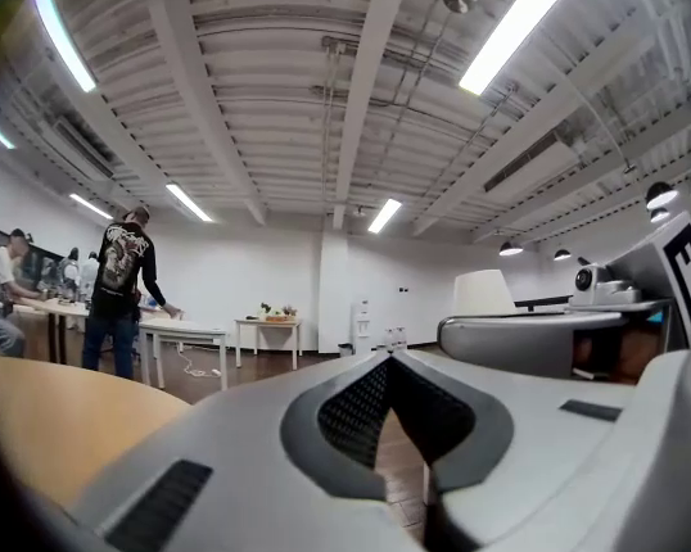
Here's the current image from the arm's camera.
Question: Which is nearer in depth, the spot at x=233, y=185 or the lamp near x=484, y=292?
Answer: lamp near x=484, y=292

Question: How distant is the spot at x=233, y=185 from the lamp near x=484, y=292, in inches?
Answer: 122.3

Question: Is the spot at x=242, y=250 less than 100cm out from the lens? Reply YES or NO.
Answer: NO.

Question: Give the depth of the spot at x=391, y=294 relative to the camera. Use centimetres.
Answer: 378.3

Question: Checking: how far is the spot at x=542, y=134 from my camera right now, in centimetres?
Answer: 95.0

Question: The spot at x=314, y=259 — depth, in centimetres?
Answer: 375.6

